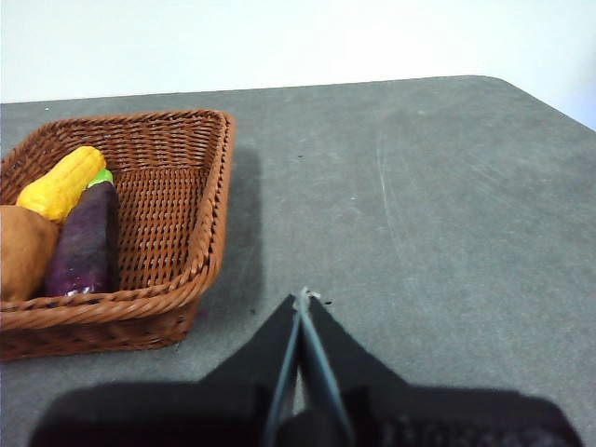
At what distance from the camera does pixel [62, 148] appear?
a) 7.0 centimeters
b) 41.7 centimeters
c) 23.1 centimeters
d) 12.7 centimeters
b
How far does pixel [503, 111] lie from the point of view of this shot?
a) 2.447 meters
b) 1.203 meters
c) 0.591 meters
c
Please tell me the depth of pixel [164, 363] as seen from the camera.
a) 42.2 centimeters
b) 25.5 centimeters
b
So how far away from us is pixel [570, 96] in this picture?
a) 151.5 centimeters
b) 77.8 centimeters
b
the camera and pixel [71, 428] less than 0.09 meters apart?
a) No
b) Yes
b
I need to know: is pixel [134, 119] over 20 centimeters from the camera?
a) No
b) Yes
b
